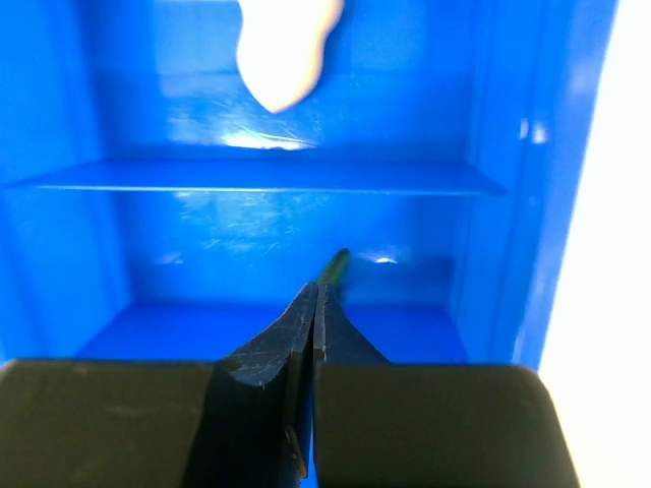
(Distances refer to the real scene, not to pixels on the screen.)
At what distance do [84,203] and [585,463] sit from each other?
12.90 inches

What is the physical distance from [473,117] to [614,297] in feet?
0.414

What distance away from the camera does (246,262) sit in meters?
0.212

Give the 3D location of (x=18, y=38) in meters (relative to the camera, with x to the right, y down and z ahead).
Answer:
(-0.125, -0.080, 0.156)

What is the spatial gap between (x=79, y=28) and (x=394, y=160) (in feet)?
0.502

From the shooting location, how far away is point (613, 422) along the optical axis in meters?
0.238

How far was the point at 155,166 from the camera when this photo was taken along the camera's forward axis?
183mm

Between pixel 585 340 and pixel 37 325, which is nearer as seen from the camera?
pixel 37 325

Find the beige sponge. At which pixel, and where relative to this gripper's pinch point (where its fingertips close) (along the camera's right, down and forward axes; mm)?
(280,46), offset (-15, -95, 5)

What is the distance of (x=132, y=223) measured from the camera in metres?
0.208

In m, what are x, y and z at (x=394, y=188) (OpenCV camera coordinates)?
(0.022, -0.019, 0.148)

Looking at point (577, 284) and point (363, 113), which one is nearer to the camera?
point (363, 113)

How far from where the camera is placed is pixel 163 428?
3.0 centimetres

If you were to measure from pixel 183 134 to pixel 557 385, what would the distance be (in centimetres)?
24.8

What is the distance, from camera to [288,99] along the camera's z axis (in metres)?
0.167

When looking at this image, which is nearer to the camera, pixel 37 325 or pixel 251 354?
pixel 251 354

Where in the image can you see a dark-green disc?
(337,265)

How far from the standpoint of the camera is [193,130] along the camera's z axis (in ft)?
0.621

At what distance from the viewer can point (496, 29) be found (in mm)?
157
